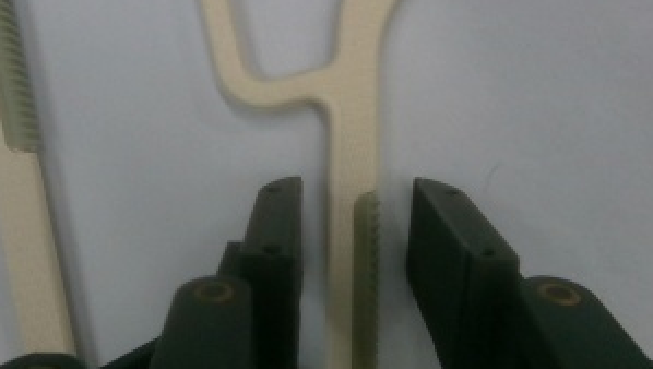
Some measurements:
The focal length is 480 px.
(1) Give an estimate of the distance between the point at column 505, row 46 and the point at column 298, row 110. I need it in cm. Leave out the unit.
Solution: 5.0
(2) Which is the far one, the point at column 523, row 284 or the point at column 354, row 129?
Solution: point at column 354, row 129
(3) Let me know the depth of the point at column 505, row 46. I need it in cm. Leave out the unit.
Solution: 11.1
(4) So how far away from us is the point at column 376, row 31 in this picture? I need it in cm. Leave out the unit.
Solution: 10.7
